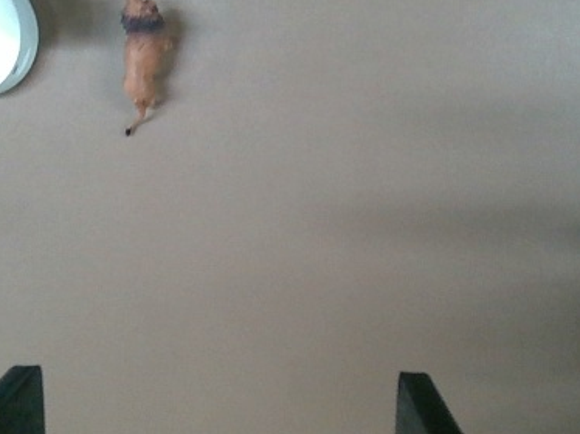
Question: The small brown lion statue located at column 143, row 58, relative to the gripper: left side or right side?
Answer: left

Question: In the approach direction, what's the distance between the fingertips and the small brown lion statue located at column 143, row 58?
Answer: 0.346 m

